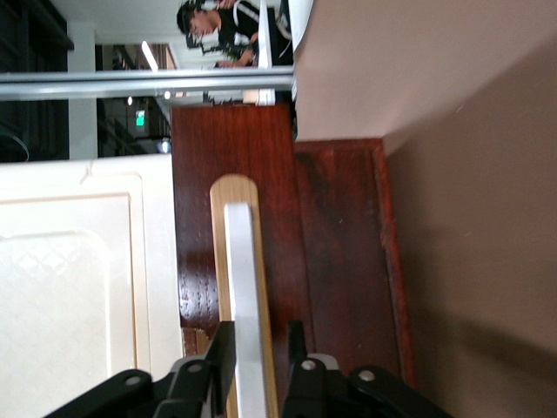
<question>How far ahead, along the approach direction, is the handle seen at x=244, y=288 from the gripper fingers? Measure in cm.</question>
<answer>1.8 cm.</answer>
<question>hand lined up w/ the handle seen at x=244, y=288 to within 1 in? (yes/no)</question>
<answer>Yes.</answer>
